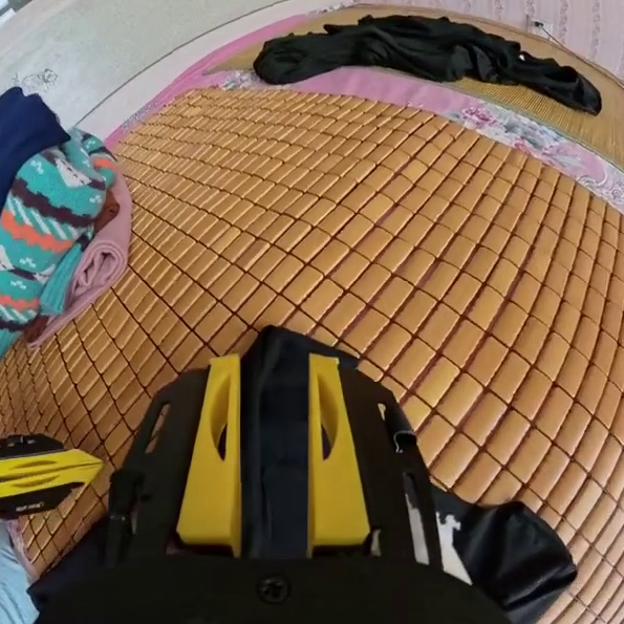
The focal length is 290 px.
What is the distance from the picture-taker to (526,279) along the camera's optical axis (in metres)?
0.233

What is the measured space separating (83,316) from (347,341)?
1.146ft

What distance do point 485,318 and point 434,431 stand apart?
10.2 centimetres

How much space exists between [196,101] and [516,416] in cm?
81.3

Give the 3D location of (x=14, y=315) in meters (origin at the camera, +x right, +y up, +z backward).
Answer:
(-0.359, 0.013, -0.242)

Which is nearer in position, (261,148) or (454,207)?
(454,207)

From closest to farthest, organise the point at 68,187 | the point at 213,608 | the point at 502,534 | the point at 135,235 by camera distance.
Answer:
1. the point at 213,608
2. the point at 502,534
3. the point at 68,187
4. the point at 135,235

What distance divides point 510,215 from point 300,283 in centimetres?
23.2

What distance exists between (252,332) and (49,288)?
0.271 metres

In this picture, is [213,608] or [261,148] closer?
[213,608]

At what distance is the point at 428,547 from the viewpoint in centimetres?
5.0

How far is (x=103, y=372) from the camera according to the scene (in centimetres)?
27.4

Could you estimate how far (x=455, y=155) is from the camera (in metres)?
0.317

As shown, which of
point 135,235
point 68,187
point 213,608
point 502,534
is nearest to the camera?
point 213,608

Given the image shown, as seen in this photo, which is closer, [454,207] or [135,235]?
[454,207]

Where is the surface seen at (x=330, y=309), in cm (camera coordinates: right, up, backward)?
(1.6, 0.2, -25.2)

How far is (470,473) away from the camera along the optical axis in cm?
17.5

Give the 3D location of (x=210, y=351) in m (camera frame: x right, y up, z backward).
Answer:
(-0.093, -0.035, -0.256)

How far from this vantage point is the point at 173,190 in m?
0.399

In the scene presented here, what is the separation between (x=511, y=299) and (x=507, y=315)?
1.7cm

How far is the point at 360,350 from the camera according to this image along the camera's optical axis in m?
0.231

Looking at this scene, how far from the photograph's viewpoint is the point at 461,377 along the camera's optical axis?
20.8cm

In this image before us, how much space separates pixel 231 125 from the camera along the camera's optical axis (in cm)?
45.7
